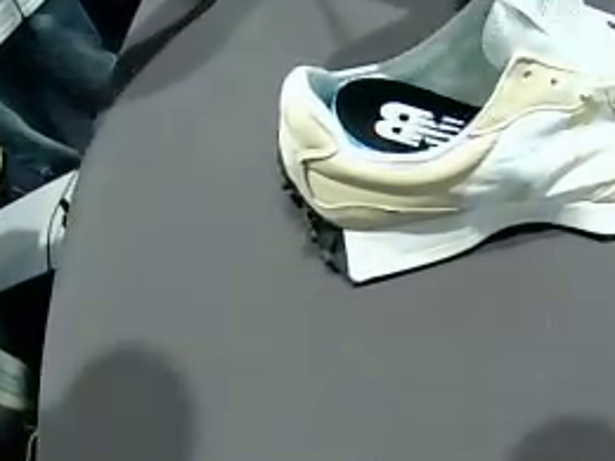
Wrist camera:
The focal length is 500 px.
What's the distance to point <434, 407> from the camera position, in centimetres? Return JSON. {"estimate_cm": 24.1}
What's the as-the-crow-flies distance from point <410, 197> to point <273, 459>, in centimetres? Return JSON. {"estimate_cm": 15.8}
Which one is farther, camera-wise: point <410, 197> or point <79, 443>? Return JSON. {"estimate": "point <79, 443>"}
Point <273, 459> — depth, in centimetres? Return JSON. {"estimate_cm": 25.3}
Work out how far point <311, 126> is from the camera's viewpoint. (Unit: centimetres) Return JSON. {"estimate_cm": 22.6}
Based on this photo, what's the distance between point <79, 443> and point <318, 457>, in centimetres? Return JSON. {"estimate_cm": 17.8}
In this picture, how far from the camera is point <318, 457>, in centimetres? Return JSON. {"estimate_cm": 24.6}
How far does point <455, 310> lie from the point of view of this shot, in centimetres? Return JSON. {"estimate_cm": 26.7}
